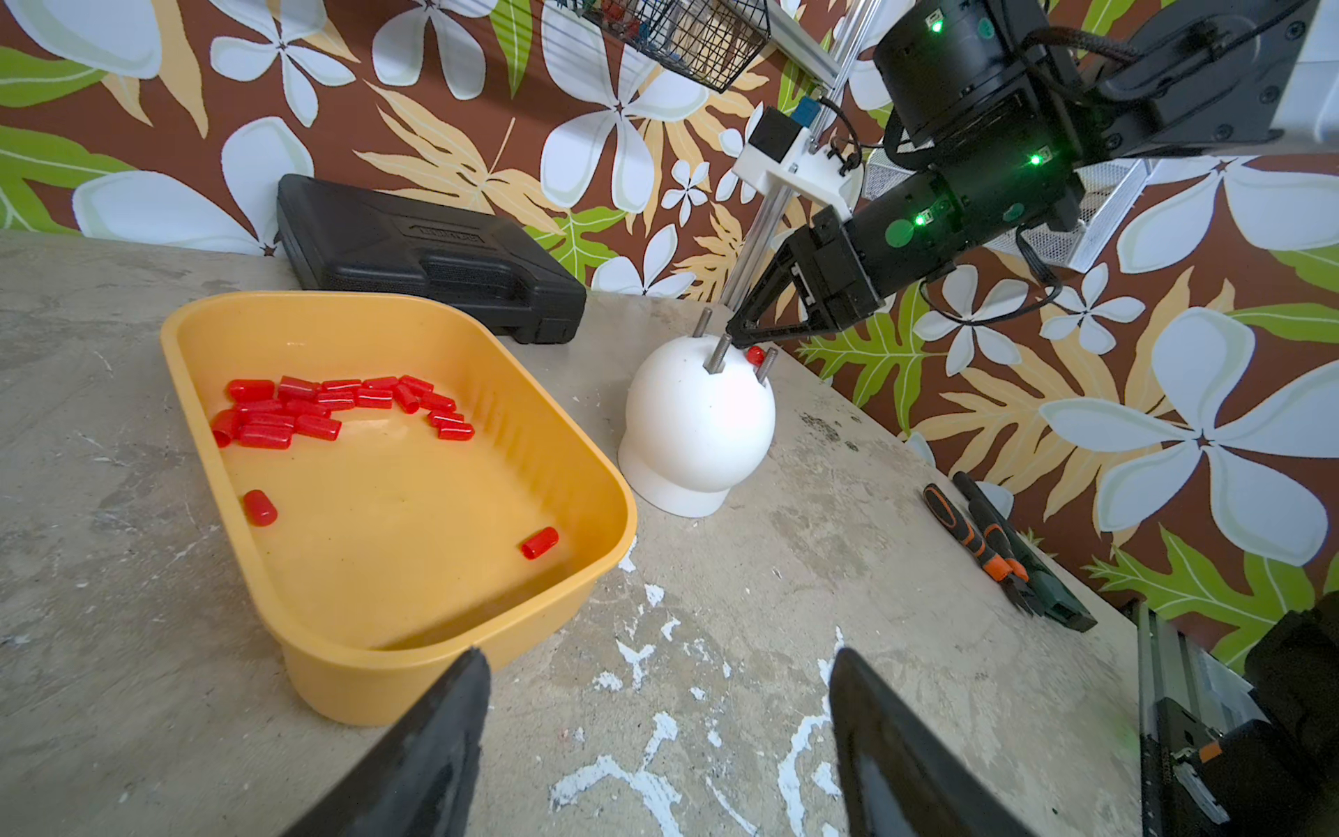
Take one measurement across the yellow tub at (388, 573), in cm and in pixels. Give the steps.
True span ≈ 16.7 cm
Edges: (231, 541), (543, 390)
Apparent span = sqrt((543 - 231)^2 + (541 - 390)^2) = 347 px
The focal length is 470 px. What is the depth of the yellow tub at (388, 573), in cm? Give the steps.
Depth = focal length * true span / apparent span = 470 * 16.7 / 347 = 22.6 cm
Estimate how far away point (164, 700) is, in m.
0.172
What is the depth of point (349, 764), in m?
0.178
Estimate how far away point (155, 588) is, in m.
0.197
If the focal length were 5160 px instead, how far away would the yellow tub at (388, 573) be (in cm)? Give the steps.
Depth = focal length * true span / apparent span = 5160 * 16.7 / 347 = 248.3 cm
